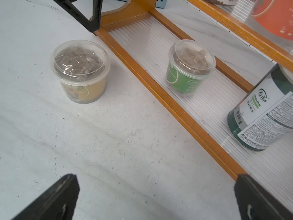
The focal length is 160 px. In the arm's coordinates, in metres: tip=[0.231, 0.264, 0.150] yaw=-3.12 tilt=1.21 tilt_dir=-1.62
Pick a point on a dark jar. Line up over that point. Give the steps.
Dark jar: at (276, 105)
Going straight down, the gripper lands at: (133, 216)
Gap right in the image ≈ 0.152 m
Gap up in the image ≈ 0.097 m
Image right, in the arm's axes = (cos(yaw), sin(yaw)) = (cos(-3.12), sin(-3.12)) = (-1.000, -0.022)
Image up, in the arm's axes = (-sin(yaw), cos(yaw)) = (0.022, -1.000)
Move = gap right * image right + gap up * image up = 0.152 * (-1.000, -0.022) + 0.097 * (0.022, -1.000) = (-0.150, -0.100) m
Goal = tip + move = (0.231, 0.264) + (-0.150, -0.100) = (0.081, 0.164) m
Distance to move = sqrt((-0.150)^2 + (-0.100)^2) = 0.180 m
Lined up to begin with (within 0.02 m)? 0.180 >= 0.02, so no
